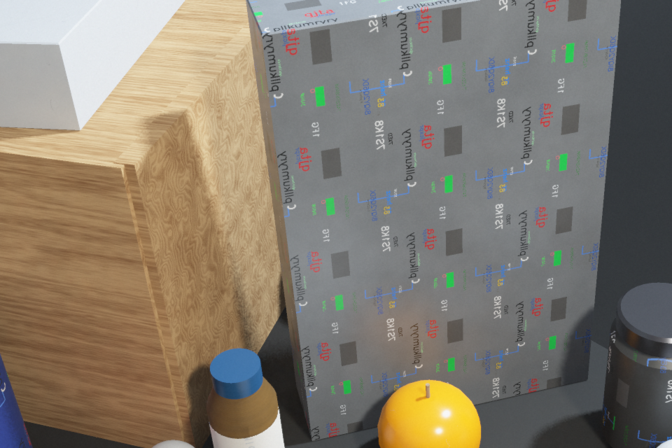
How far does the camera sit from point (519, 144)?
=> 0.592 m.
If I'm looking through this camera, how far away is point (379, 394)?
=> 0.676 m.
What depth does the camera see the bottle near (242, 403) at?
=> 0.607 m.
I want to know how far point (37, 101) is from the camera.
=> 0.586 m.
